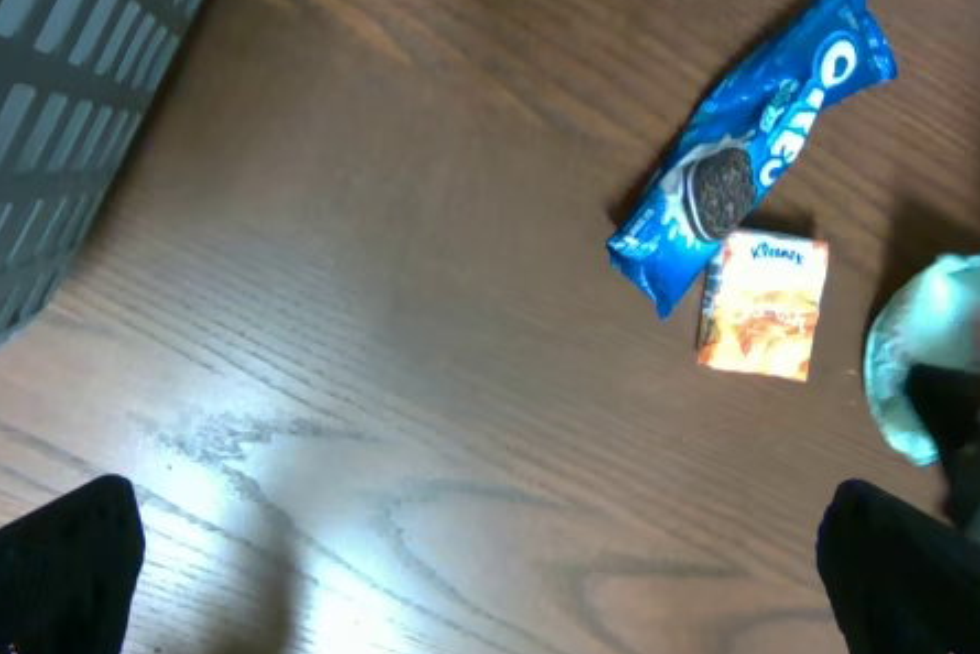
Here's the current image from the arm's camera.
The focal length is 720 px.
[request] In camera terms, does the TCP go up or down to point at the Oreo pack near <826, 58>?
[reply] Up
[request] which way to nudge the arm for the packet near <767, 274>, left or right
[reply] Right
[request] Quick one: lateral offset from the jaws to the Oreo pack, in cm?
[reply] 16.7 centimeters right
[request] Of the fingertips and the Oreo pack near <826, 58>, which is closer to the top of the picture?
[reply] The Oreo pack near <826, 58>
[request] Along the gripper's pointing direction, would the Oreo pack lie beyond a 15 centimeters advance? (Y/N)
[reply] Y
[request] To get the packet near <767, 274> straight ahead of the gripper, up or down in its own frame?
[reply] Down
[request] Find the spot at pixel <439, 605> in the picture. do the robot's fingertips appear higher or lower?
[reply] Higher
